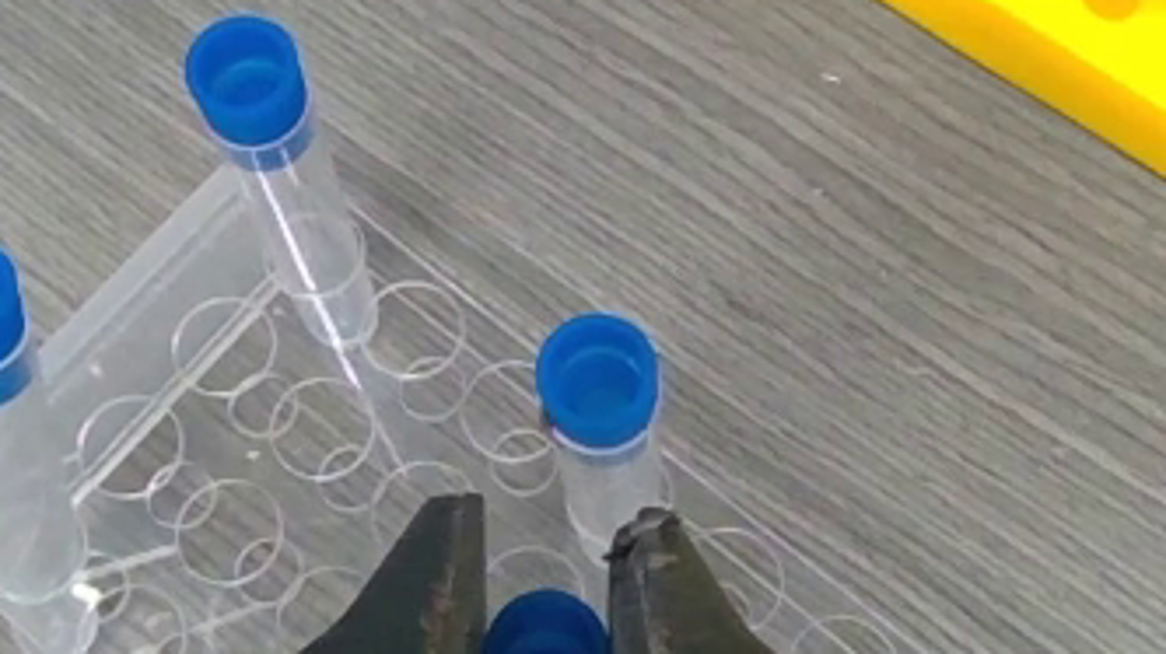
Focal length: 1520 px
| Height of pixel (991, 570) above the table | 0.000 m |
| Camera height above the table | 0.234 m |
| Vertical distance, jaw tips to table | 0.087 m |
